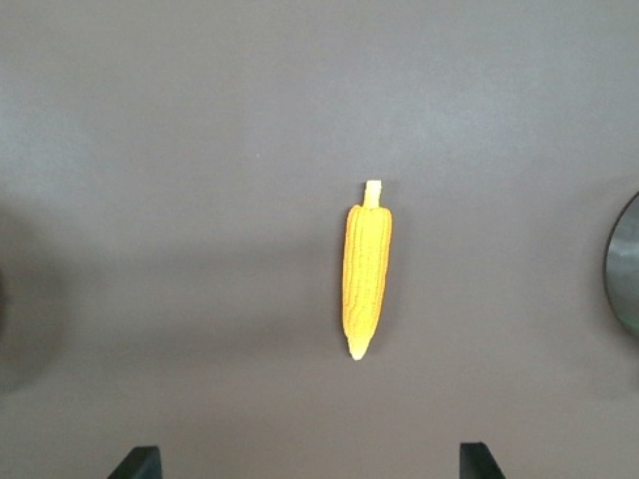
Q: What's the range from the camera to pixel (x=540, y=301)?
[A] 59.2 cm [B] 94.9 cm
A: A
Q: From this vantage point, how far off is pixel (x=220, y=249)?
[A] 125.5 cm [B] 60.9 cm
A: B
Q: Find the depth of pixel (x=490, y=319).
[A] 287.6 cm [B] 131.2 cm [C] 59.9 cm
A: C
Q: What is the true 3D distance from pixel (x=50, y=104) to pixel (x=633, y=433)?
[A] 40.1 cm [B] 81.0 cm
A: B
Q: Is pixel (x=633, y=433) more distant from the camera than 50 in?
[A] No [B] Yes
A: A
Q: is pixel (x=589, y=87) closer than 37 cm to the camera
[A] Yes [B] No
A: B
